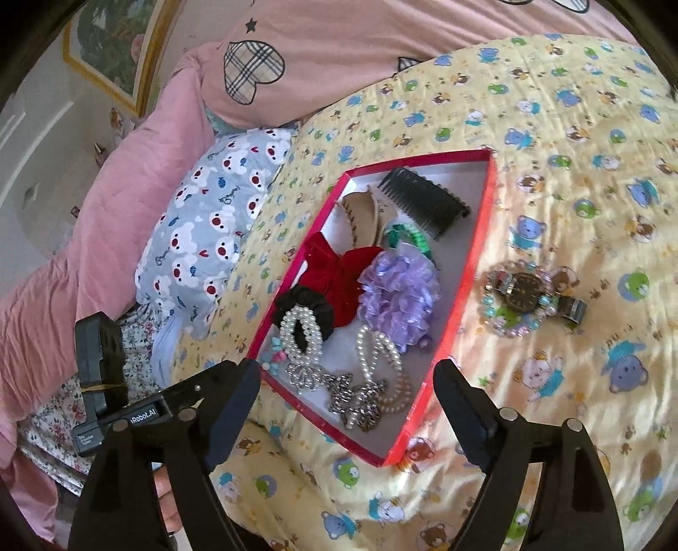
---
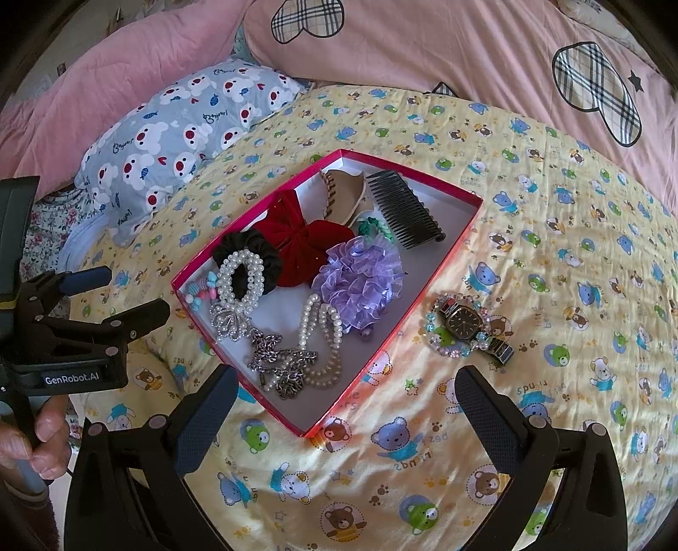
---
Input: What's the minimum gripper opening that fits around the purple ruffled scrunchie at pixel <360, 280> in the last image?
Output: 0.068 meters
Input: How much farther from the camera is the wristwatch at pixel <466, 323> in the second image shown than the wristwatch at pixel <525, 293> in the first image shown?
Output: 0.049 meters
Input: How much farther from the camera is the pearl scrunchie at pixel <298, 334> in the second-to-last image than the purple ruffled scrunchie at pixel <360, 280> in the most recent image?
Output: 0.060 meters
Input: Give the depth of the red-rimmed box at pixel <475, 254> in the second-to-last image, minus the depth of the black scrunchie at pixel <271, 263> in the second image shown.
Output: -0.056 meters
